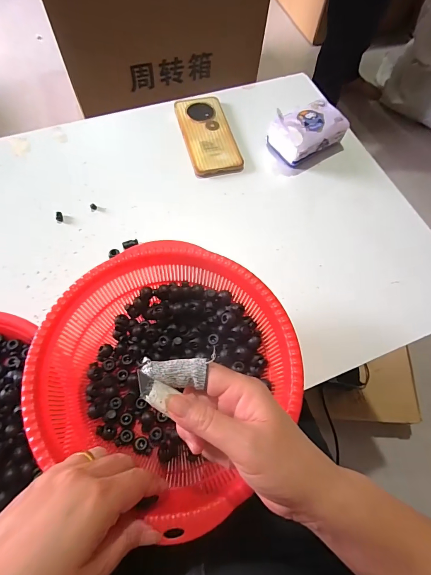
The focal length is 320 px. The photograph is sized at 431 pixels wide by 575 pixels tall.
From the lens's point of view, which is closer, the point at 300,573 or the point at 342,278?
the point at 300,573

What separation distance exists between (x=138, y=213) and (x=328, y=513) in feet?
1.29

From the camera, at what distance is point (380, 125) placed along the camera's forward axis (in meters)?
1.28

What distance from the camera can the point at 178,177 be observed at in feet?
1.59

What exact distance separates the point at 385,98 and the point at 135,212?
133.9cm

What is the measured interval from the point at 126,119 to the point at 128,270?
0.33m

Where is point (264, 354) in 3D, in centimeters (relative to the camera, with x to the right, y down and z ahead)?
(5.0, 6.8, 33.0)

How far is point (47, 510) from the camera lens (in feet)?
0.60

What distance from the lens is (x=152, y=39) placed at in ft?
2.94

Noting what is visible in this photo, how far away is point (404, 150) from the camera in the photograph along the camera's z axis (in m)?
1.25

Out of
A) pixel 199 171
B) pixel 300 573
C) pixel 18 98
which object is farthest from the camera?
pixel 18 98

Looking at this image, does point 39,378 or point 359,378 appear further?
point 359,378

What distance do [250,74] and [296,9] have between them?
0.71m

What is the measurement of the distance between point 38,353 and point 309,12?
5.977 feet

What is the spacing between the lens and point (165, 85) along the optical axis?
3.298 feet

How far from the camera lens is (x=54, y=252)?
42.2cm

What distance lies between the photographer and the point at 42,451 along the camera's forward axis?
0.25 meters

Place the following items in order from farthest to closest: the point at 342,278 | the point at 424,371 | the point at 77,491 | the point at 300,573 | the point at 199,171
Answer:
the point at 424,371, the point at 199,171, the point at 342,278, the point at 300,573, the point at 77,491

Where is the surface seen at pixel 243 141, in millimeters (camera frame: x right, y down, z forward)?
(44, -231, 514)

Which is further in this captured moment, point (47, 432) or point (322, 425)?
point (322, 425)

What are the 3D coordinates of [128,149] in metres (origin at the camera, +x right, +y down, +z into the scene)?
(-0.134, -0.213, 0.502)

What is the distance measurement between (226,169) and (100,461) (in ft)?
1.35

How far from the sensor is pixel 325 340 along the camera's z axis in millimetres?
426
